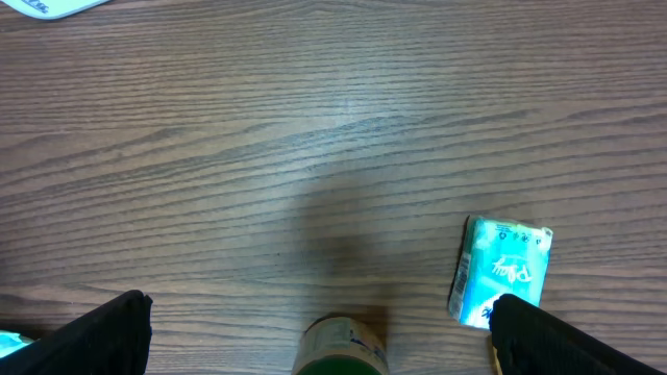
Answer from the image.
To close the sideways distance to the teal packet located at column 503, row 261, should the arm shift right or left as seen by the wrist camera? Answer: right
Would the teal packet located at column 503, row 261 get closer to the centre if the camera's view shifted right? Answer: yes
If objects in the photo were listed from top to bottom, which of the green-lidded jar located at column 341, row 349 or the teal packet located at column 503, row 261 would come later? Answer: the green-lidded jar
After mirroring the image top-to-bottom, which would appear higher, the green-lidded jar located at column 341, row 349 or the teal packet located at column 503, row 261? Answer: the green-lidded jar
